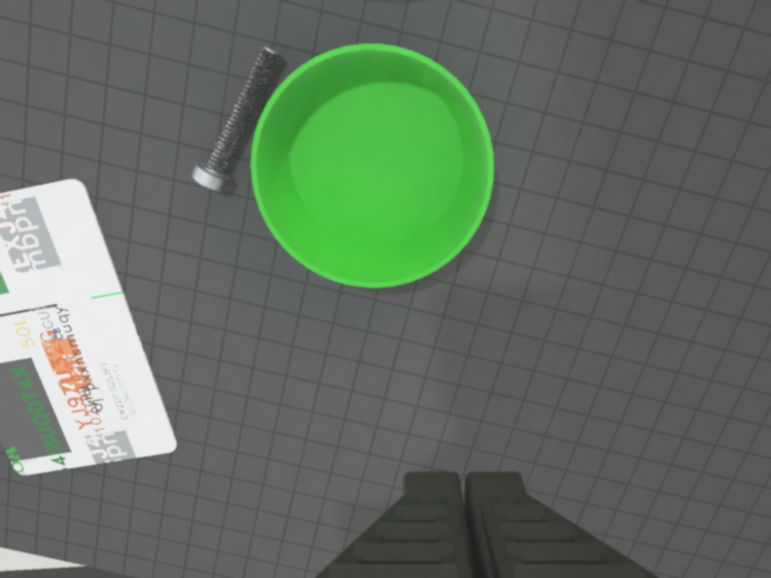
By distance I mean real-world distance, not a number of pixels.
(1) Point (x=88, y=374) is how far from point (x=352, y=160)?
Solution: 10.2 cm
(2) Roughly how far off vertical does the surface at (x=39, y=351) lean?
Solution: 90 deg
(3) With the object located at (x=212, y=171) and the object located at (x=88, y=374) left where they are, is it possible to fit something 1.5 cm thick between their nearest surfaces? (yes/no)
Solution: Yes
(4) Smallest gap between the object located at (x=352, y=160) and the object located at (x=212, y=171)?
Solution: 0.7 cm
